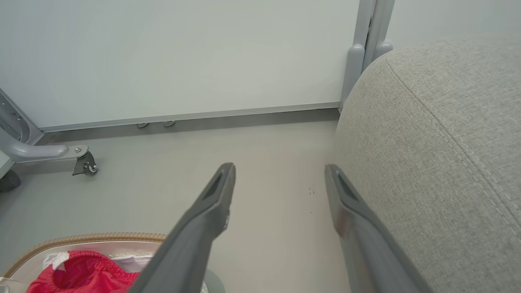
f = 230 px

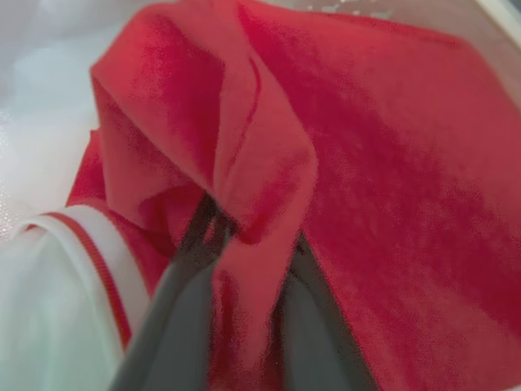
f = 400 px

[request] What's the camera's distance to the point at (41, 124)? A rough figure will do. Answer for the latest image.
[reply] approximately 6 inches
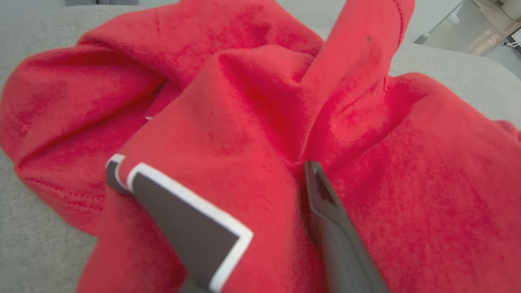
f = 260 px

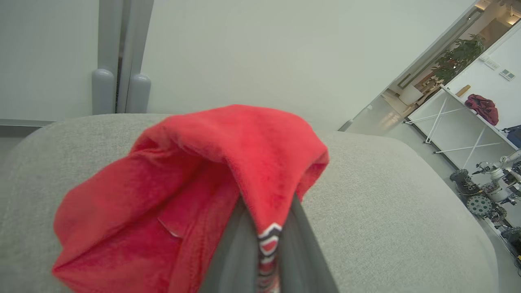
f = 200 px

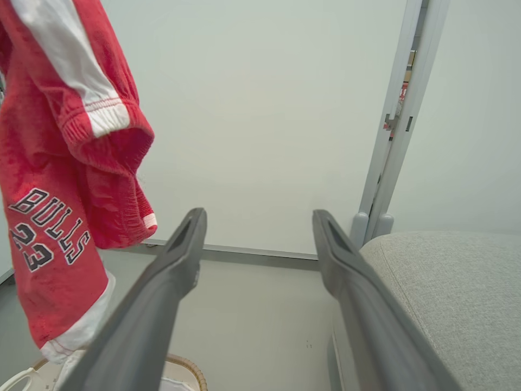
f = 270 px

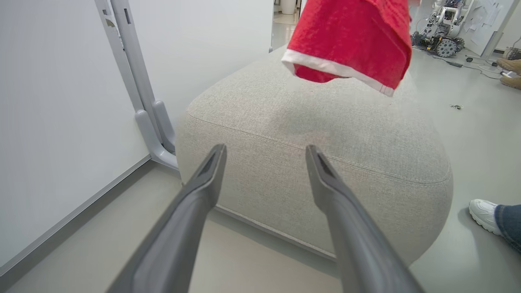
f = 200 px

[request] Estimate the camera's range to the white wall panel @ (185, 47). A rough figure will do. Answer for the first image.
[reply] approximately 21 inches
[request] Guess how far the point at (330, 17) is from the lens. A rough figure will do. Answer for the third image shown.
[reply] approximately 26 inches
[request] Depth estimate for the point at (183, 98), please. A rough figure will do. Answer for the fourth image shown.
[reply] approximately 21 inches
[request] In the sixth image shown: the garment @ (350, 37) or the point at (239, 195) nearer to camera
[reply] the garment @ (350, 37)
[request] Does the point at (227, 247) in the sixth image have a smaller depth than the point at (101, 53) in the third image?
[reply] no
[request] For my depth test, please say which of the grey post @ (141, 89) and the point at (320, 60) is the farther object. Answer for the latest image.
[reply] the grey post @ (141, 89)
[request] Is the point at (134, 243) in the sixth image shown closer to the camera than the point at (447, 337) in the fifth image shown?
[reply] no
